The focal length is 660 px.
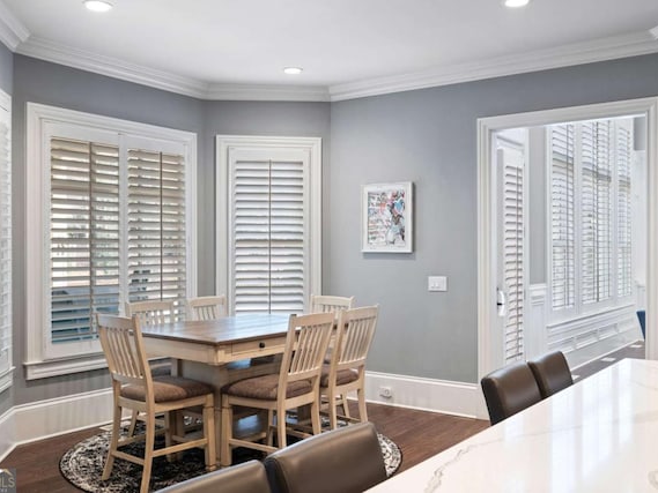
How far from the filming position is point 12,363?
170 inches

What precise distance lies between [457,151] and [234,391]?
2644 millimetres

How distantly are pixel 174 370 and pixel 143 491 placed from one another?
92cm

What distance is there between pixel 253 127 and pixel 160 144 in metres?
0.86

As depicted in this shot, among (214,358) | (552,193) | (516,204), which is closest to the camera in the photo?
(214,358)

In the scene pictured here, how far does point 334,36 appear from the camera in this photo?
4409 mm

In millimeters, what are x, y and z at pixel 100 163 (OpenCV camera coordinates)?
(-1704, -619, 4864)

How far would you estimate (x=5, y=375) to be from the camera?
417 cm

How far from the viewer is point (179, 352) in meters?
3.78

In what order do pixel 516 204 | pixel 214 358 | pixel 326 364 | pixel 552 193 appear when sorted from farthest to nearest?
1. pixel 552 193
2. pixel 516 204
3. pixel 326 364
4. pixel 214 358

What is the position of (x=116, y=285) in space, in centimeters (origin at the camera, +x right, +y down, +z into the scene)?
(-162, 30, 497)

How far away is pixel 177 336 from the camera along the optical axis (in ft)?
12.4

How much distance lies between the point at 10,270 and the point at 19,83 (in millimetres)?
1263

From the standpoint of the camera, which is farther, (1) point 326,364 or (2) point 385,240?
(2) point 385,240

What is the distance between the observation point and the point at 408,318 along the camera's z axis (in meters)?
5.45

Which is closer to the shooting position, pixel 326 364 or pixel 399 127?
pixel 326 364

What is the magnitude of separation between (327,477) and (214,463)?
249 cm

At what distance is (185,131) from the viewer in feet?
18.2

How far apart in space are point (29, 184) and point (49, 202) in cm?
18

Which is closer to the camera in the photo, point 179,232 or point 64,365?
point 64,365

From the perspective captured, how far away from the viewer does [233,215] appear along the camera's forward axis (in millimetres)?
5734

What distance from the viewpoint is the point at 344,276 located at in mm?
5802

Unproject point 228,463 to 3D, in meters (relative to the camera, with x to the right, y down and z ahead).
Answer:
(-0.58, 1.26, 3.81)
